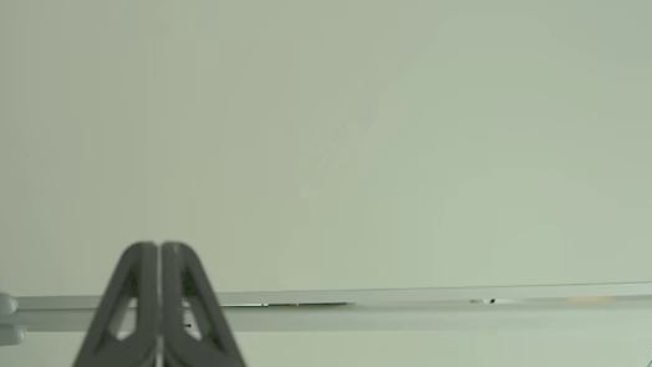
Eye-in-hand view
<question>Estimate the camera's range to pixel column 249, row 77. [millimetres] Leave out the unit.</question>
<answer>665</answer>
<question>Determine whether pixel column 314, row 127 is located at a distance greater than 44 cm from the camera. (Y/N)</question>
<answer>Y</answer>
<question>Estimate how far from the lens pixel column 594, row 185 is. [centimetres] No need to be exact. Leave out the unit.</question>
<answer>83</answer>
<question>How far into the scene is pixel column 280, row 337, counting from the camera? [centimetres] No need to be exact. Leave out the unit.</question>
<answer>88</answer>
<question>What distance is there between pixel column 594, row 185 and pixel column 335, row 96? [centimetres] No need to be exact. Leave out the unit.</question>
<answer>33</answer>
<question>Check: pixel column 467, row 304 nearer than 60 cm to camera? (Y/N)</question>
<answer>N</answer>
